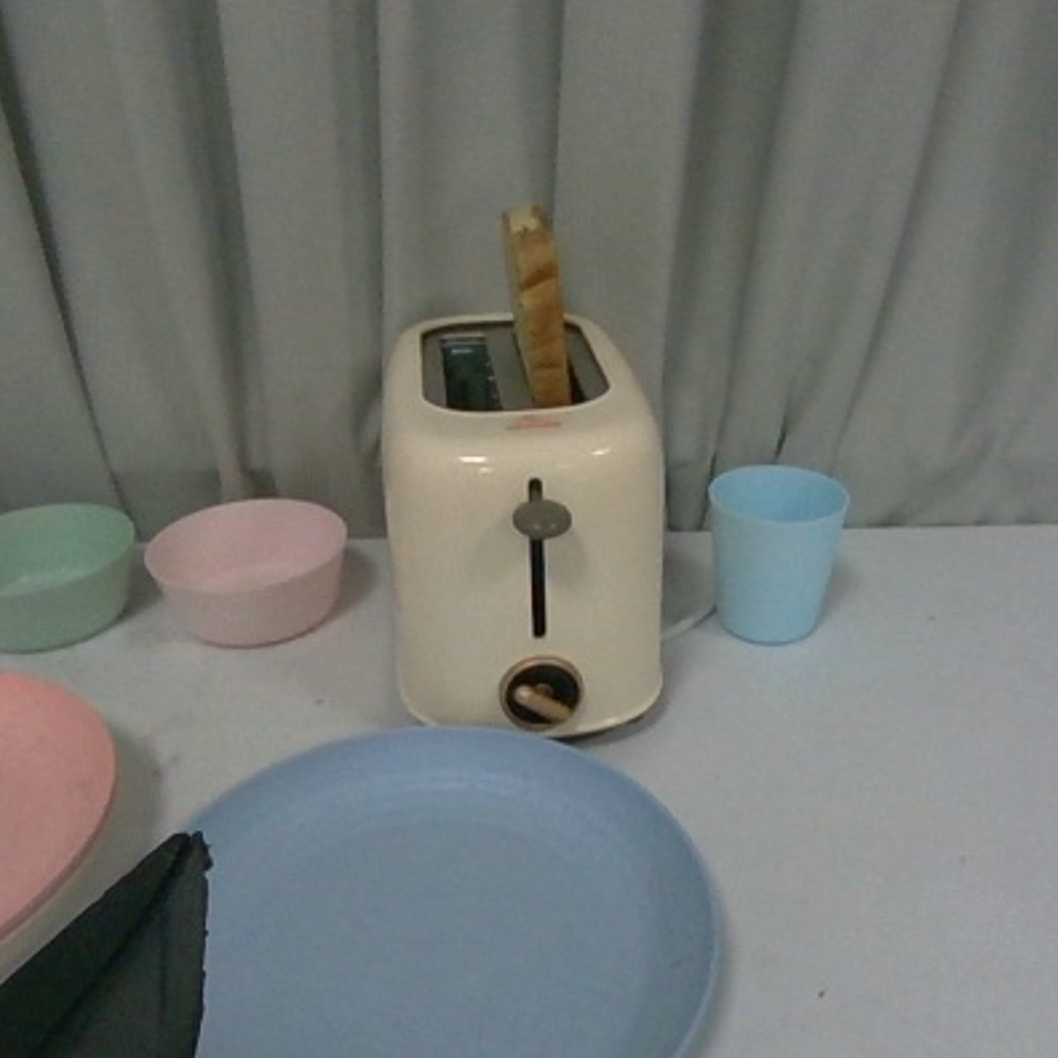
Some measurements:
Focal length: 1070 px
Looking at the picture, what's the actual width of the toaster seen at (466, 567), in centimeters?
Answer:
Somewhere near 12.6 cm.
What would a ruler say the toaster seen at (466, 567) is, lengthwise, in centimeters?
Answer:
I'd say 18.4 cm.
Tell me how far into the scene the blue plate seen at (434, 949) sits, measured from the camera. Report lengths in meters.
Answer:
It's about 0.415 m away.
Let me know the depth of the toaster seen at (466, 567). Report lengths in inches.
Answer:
It's about 18.5 in away.
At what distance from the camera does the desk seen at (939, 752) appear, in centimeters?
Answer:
Its depth is about 52.3 cm.
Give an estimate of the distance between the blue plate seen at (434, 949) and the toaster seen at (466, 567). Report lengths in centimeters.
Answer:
It's about 16.1 cm.
